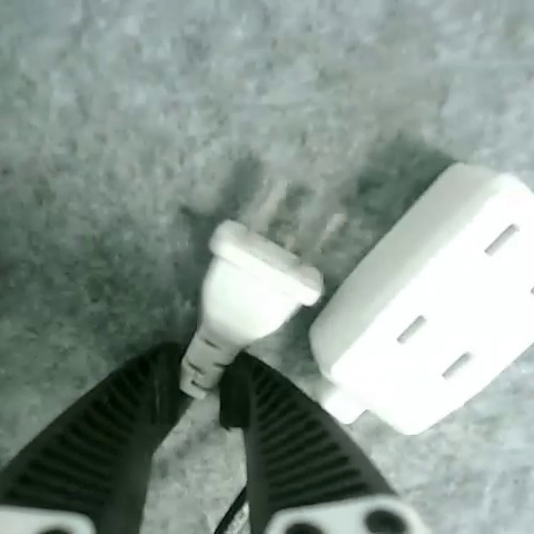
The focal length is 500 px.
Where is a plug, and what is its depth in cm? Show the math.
Position in the image: (250, 287)
Edges: (191, 396), (277, 245)
Apparent size = sqrt((277 - 191)^2 + (396 - 245)^2) = 174 px
Actual size: about 4.4 cm
Distance from the camera = focal length * actual size / apparent size = 500 * 4.4 / 174 = 12.6 cm
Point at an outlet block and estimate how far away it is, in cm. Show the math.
Position in the image: (437, 302)
Edges: (374, 247), (502, 369)
Apparent size = sqrt((502 - 374)^2 + (369 - 247)^2) = 177 px
Actual size: about 4.1 cm
Distance from the camera = focal length * actual size / apparent size = 500 * 4.1 / 177 = 11.6 cm
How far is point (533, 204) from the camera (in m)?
0.103
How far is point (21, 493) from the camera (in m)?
0.080
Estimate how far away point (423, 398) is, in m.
0.121
